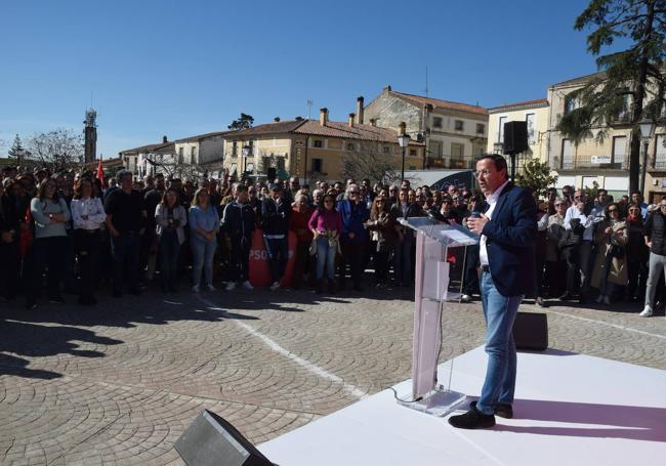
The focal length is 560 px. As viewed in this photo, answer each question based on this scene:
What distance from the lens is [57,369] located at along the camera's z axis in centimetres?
543

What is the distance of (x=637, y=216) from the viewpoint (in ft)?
34.6

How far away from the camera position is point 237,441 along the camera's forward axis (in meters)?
3.00

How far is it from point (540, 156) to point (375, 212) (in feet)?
131

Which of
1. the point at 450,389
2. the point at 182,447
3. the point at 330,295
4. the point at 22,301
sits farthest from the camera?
the point at 330,295

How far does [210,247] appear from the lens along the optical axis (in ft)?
32.2

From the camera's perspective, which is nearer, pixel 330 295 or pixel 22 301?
pixel 22 301

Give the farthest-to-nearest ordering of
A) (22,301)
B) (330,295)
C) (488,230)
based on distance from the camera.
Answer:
(330,295) → (22,301) → (488,230)

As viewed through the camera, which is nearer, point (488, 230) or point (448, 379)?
point (488, 230)

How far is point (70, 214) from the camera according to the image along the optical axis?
830 centimetres

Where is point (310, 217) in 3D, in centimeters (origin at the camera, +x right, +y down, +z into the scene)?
(-42, -29, 1062)

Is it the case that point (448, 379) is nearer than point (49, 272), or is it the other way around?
point (448, 379)

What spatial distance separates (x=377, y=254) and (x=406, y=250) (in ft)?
1.98

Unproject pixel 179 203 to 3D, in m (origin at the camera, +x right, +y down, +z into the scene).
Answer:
(-2.69, -0.52, 9.75)

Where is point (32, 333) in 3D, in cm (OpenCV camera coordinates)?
(-358, 120, 661)

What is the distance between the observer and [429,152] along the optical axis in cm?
6203

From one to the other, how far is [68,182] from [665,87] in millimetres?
23675

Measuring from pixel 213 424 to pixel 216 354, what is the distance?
3.01m

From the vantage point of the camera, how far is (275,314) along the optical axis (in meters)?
8.21

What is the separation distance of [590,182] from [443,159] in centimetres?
2333

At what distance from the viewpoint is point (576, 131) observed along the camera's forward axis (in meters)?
24.6

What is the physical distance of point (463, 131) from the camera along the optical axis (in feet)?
216

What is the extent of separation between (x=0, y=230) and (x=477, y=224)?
6960 mm
